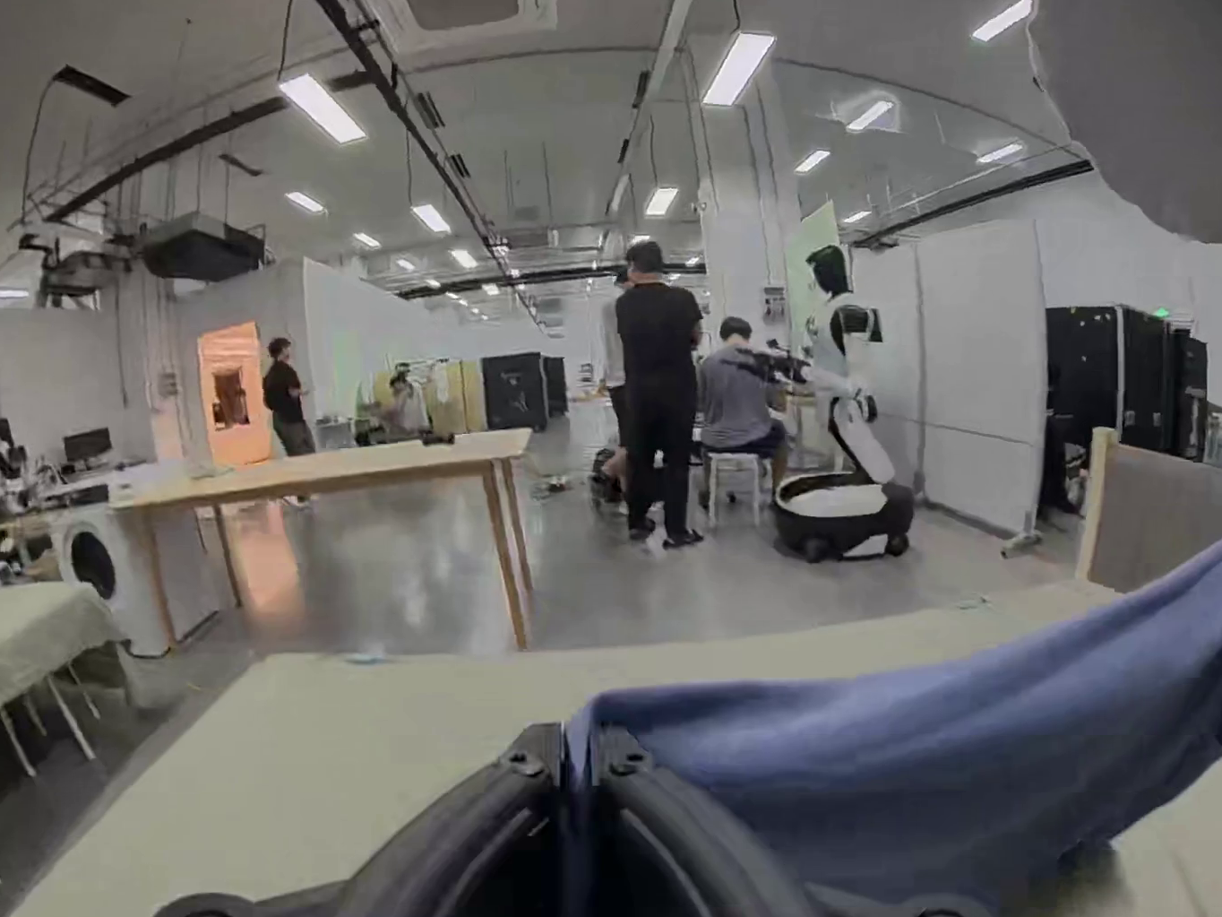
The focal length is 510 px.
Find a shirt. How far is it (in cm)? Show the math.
Location: (656, 316)
Edge pixels: (620, 334), (692, 340)
Span in the image = √((692 - 620)² + (340 - 334)²) = 72 px
Physical span ≈ 38.3 cm
Distance from the camera = focal length × physical span / span in the image = 510 × 38.3 / 72 = 271.3 cm
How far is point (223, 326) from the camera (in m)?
5.781
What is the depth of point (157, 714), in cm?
135.1
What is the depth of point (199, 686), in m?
1.578
